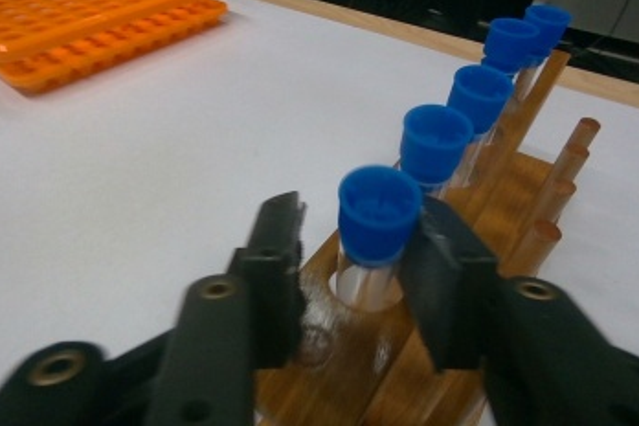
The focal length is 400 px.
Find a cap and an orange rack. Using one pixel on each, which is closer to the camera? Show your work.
Cap: pixel (511, 39), depth: about 13.1 cm
Orange rack: pixel (48, 33), depth: about 33.4 cm
Comparison: 13.1 < 33.4
Answer: cap
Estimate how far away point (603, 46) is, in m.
1.722
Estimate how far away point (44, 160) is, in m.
0.287
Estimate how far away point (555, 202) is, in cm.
16.0
